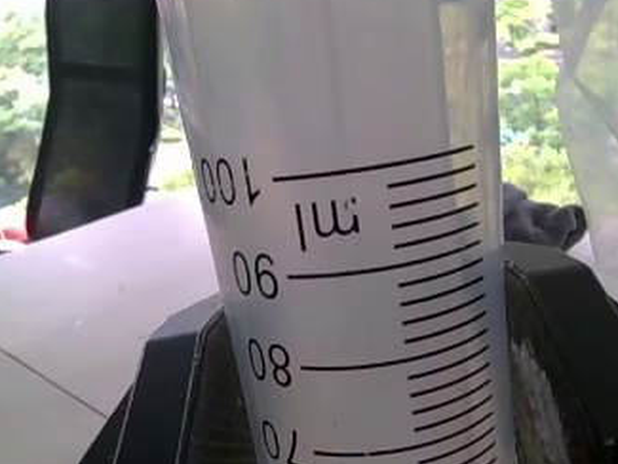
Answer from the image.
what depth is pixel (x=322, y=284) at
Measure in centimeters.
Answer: 7.8
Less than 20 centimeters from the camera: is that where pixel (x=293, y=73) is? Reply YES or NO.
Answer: YES
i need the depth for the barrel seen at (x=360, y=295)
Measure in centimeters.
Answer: 7.8
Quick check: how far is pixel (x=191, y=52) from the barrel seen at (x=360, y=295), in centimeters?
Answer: 3.1
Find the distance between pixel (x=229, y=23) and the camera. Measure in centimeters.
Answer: 7.6
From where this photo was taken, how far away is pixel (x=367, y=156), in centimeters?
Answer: 7.5
